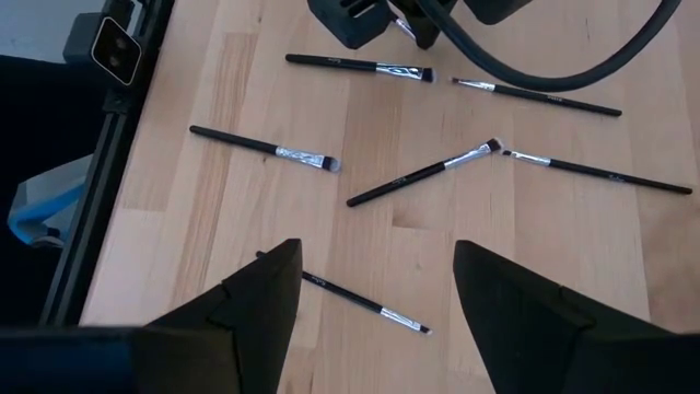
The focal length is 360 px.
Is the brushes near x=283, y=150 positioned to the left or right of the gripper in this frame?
Left.
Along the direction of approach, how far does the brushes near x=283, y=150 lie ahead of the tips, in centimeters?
19.6 centimeters.
